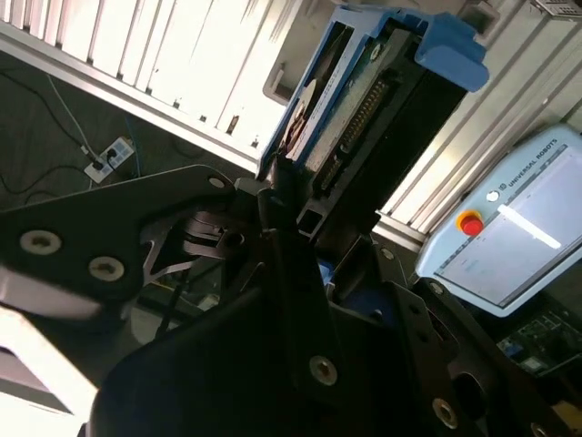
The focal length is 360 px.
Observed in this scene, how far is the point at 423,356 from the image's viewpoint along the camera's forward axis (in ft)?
0.26

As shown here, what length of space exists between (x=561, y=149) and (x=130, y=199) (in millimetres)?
574

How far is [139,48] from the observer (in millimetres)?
461

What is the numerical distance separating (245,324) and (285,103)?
438 mm

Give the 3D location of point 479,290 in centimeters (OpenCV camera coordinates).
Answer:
(32.9, 12.8, 61.9)

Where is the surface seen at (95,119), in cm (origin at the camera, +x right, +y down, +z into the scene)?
(-73.8, -36.9, 136.0)

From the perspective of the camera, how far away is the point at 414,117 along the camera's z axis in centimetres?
10.2

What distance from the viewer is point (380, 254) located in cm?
12.2

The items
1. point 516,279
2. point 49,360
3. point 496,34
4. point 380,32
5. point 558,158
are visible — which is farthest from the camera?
point 516,279

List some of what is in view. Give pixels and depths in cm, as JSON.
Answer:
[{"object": "disk", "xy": [364, 100], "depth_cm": 10.7}]

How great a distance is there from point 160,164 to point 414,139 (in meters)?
1.46

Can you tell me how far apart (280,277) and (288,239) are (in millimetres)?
16

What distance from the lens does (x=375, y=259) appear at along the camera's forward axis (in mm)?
119

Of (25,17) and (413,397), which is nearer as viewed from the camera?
(413,397)

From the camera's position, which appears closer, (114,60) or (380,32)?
(380,32)

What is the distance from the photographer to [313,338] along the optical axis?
0.230ft

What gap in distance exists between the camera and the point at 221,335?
0.228ft

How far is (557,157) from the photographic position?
489mm
